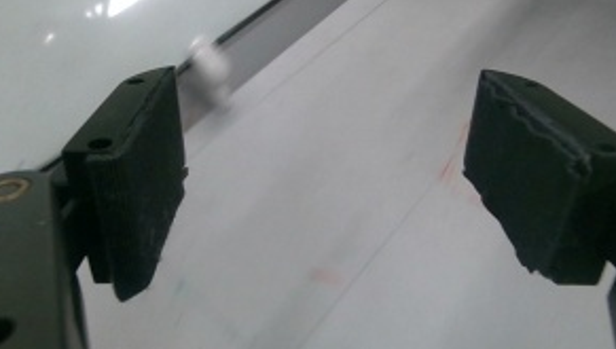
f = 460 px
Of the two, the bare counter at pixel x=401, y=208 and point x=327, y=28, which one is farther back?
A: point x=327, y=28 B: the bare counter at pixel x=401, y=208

A

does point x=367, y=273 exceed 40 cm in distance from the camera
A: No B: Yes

A

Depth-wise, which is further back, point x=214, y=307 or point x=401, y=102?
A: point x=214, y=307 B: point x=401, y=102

B

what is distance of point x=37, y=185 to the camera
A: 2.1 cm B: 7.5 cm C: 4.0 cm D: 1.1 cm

B

